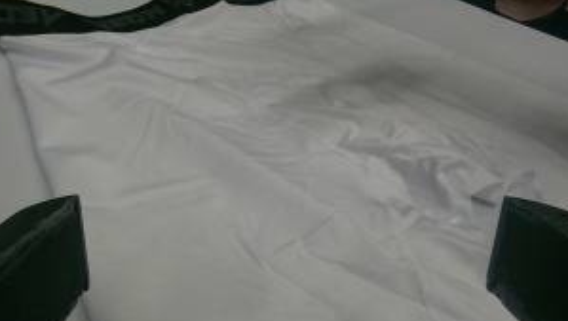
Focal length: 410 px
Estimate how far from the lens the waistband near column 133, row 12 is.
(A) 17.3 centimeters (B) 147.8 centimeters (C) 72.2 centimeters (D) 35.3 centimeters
(D) 35.3 centimeters
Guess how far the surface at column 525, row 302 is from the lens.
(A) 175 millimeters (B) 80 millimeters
(B) 80 millimeters
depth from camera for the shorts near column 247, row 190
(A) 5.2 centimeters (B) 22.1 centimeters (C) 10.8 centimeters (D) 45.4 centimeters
(B) 22.1 centimeters
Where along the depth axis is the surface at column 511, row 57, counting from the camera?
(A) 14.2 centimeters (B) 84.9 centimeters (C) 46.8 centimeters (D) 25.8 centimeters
(C) 46.8 centimeters
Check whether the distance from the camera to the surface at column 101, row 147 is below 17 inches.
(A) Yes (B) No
(A) Yes
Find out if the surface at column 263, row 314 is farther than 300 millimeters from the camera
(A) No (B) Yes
(A) No
